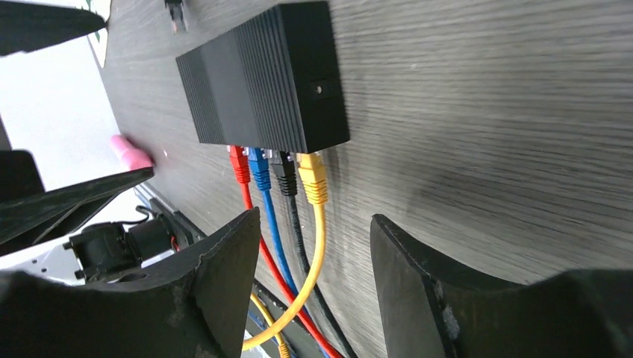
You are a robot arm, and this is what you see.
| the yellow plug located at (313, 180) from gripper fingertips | 28 mm |
